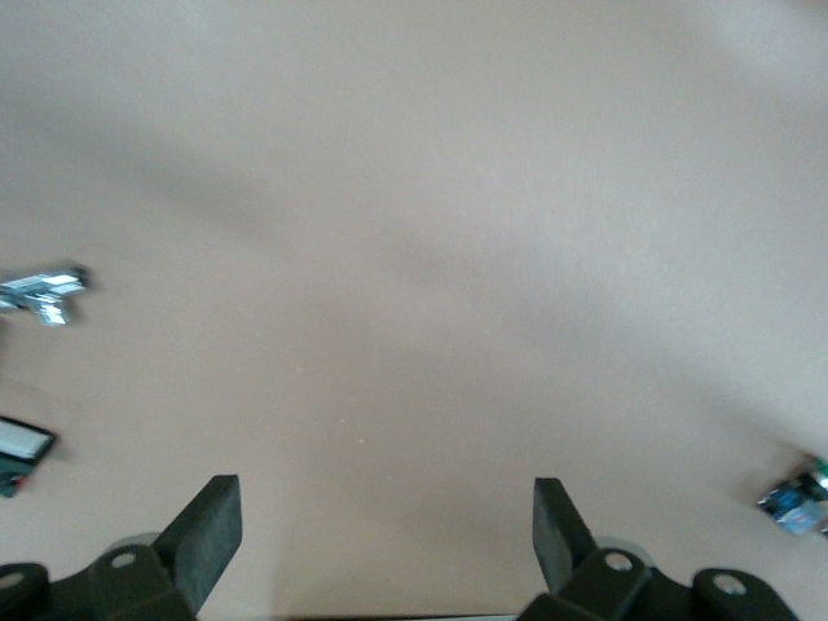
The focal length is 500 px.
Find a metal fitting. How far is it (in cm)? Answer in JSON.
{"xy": [45, 291], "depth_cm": 34.0}
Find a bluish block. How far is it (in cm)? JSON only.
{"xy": [796, 498], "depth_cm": 52.3}
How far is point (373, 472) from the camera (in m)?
0.452
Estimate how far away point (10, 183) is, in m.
0.332
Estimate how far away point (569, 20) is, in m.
0.343
